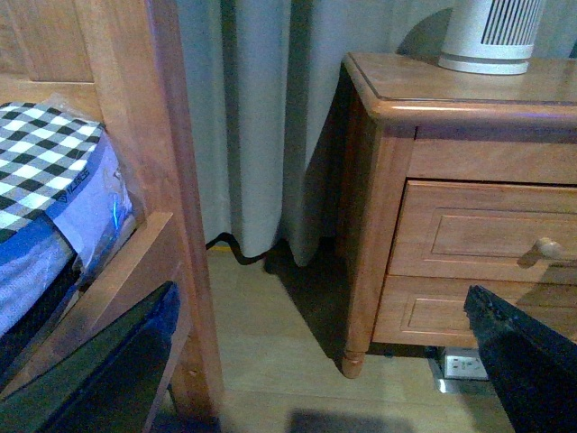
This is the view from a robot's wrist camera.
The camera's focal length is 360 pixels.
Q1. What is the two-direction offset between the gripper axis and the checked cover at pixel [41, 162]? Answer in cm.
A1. The alignment correction needed for the checked cover at pixel [41, 162] in the end effector's frame is 18.4 centimetres left and 2.1 centimetres down.

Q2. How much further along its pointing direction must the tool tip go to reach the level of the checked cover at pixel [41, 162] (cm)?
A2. The checked cover at pixel [41, 162] is 16.3 centimetres ahead.

